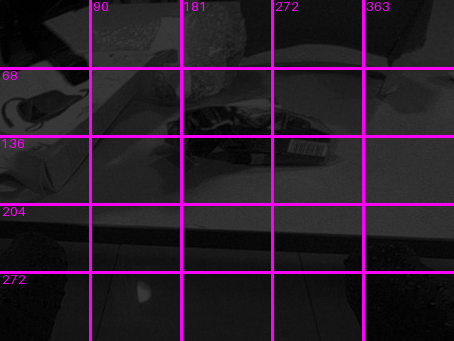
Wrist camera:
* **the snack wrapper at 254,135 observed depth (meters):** 0.28
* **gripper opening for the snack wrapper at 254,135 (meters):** 0.04
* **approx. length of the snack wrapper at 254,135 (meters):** 0.12
